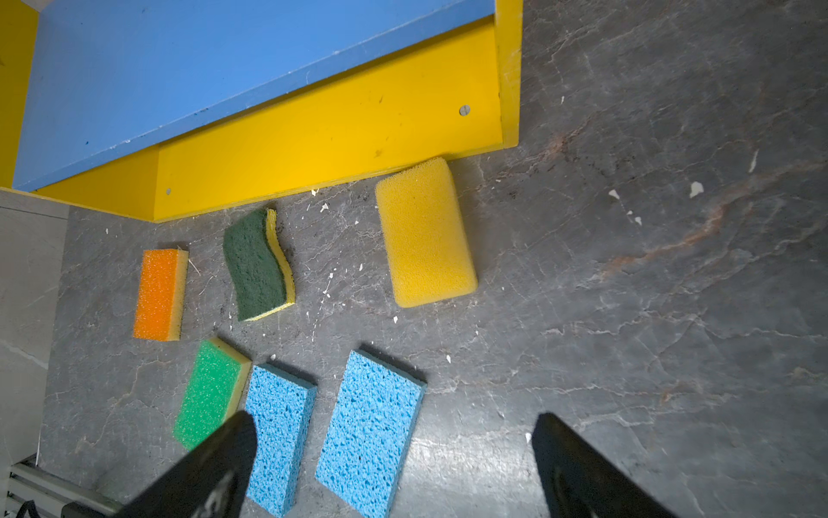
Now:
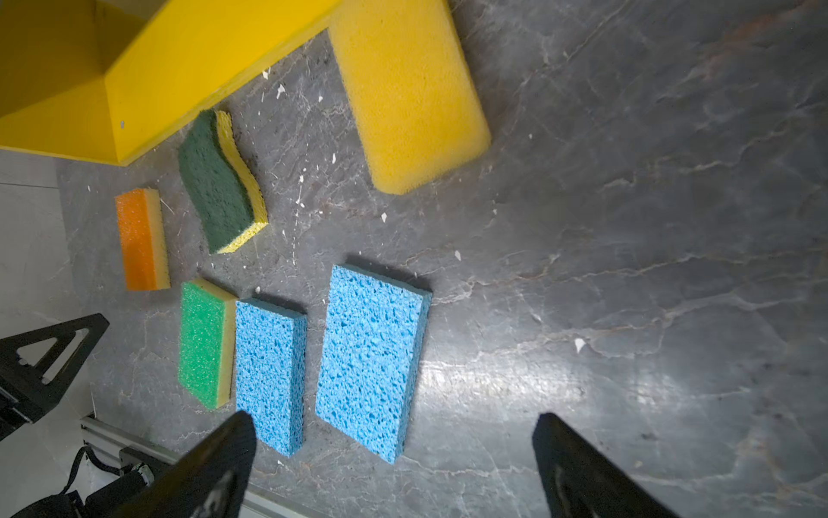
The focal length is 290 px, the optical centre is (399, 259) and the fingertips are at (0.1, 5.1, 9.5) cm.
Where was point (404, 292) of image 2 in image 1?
[407, 382]
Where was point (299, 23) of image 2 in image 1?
[351, 171]
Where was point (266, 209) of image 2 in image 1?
[295, 291]
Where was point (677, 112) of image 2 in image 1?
[586, 296]
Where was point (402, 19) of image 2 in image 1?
[428, 201]
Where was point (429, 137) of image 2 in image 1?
[438, 279]
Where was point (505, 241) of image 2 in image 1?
[482, 355]
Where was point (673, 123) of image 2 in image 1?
[584, 302]
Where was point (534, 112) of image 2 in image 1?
[506, 274]
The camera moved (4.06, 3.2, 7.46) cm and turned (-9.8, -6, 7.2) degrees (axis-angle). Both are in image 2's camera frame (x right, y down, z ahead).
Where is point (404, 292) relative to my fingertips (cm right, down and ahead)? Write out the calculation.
Match in image 1: (407, 382)
Lens distortion: small
Corrected for the turn = (407, 382) rotated by (9.8, 6, -7.2) degrees = (448, 324)
Parallax in x = 448 − 404 = 44 px
Pixels from centre = 448 − 399 = 49 px
Depth = (focal length × move right − pixels from centre × move ahead) / parallax = (290 × 4.06 − 49 × 7.46) / 44 = (1177.4 − 365.54) / 44 = 811.86 / 44 = 18.5 cm
Right of the camera = (x − centre x) × depth / focal length = (404 − 399) × 18.5 / 290 = 0.3 cm
Down from the camera = (y − centre y) × depth / focal length = (292 − 259) × 18.5 / 290 = 2.1 cm
Offset = (right, down, depth) − fingertips = (0.3, 2.1, 18.5) − (0.1, 5.1, 9.5) = (0.2, -3.0, 9.0) cm
Between the fingers? no
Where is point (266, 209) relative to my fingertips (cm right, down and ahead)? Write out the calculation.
Match in image 1: (295, 291)
Lens distortion: small
Corrected for the turn = (295, 291) rotated by (9.8, 6, -7.2) degrees = (330, 252)
Parallax in x = 330 − 266 = 64 px
Pixels from centre = 330 − 399 = -69 px
Depth = (focal length × move right − pixels from centre × move ahead) / parallax = (290 × 4.06 − (-69) × 7.46) / 64 = (1177.4 − (-514.74)) / 64 = 1692.14 / 64 = 26.4 cm
Right of the camera ≈ -12.0 cm
Down from the camera ≈ -4.3 cm
Offset = (right, down, depth) − fingertips = (-12.0, -4.3, 26.4) − (0.1, 5.1, 9.5) = (-12.1, -9.4, 16.9) cm
Between the fingers? no
